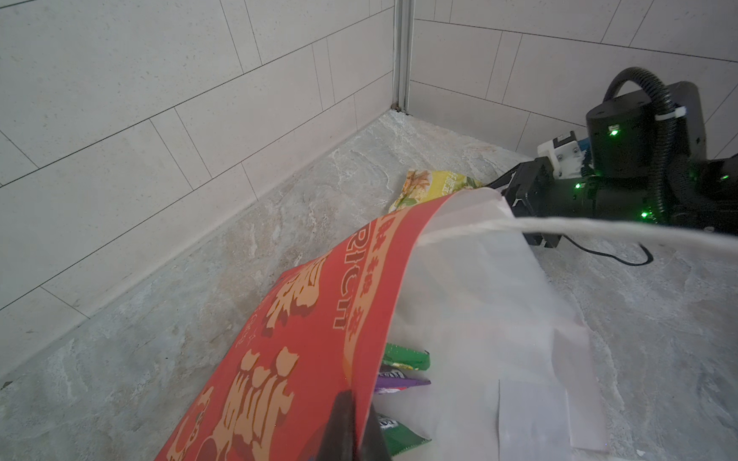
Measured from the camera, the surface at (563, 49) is 55.2 centimetres away.
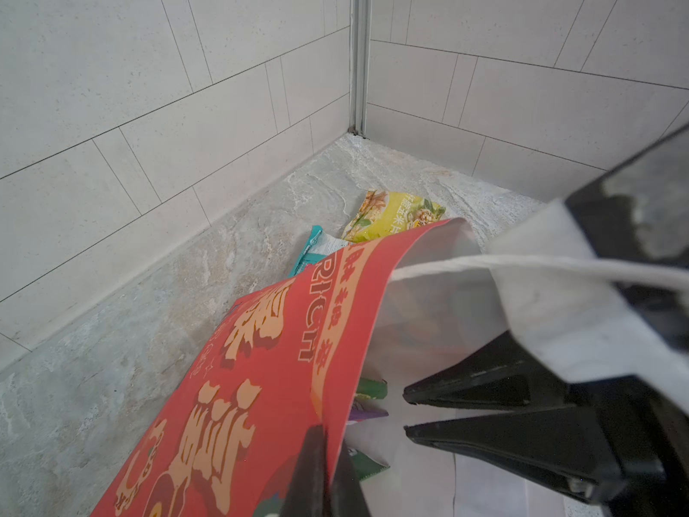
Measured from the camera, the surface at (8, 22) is 27.7 centimetres away.
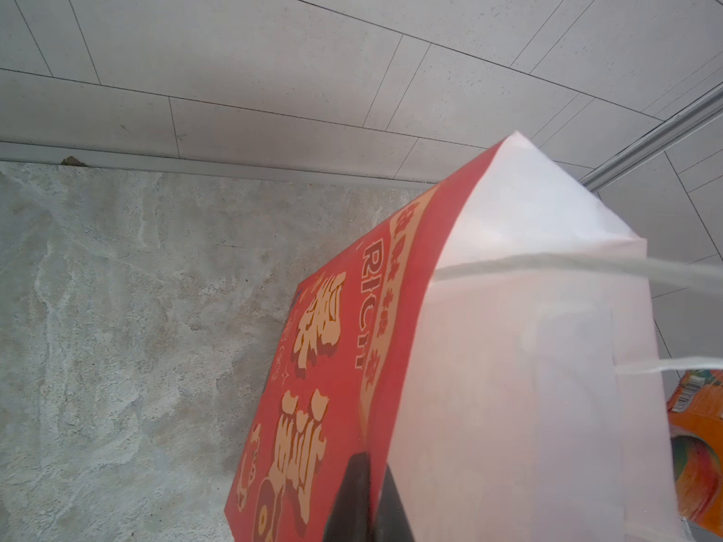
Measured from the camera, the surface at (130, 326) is 31.8 centimetres away.
